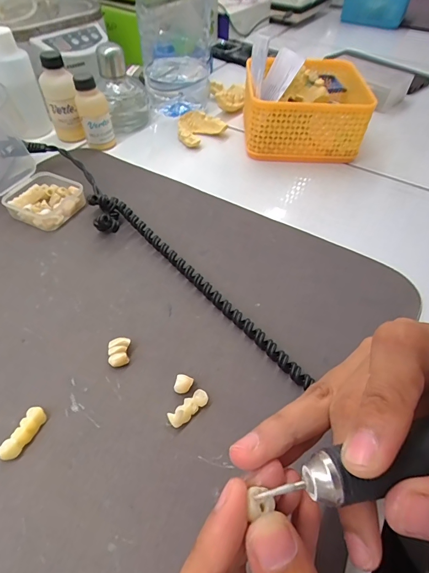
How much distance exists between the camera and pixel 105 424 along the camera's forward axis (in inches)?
7.77

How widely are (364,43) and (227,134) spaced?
0.574m

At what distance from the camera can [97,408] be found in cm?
20.2

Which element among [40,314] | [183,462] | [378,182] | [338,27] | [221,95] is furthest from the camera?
[338,27]

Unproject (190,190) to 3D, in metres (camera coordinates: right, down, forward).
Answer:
(-0.024, -0.098, 0.350)

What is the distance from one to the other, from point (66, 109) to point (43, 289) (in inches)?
8.98

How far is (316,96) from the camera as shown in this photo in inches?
15.02

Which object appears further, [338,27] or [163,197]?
[338,27]

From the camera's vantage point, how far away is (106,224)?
284 millimetres

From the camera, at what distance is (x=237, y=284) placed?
272 millimetres

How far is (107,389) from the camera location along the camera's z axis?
8.25 inches

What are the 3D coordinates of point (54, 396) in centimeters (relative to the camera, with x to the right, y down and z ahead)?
(-9.6, 6.6, 20.7)

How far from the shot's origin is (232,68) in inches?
23.24

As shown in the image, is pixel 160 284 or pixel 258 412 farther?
pixel 160 284

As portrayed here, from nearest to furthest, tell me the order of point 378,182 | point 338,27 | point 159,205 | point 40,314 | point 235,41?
1. point 40,314
2. point 159,205
3. point 378,182
4. point 235,41
5. point 338,27

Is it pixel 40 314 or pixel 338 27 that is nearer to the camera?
pixel 40 314

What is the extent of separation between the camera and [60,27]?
40.4 cm

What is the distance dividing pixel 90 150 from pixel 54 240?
14.9 centimetres

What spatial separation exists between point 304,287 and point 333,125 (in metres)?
0.198

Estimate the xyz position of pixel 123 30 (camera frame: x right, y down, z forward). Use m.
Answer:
(-0.134, -0.378, 0.507)

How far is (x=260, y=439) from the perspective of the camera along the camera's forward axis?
117 mm

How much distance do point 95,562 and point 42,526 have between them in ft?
0.106

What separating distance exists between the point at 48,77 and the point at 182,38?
0.599 feet
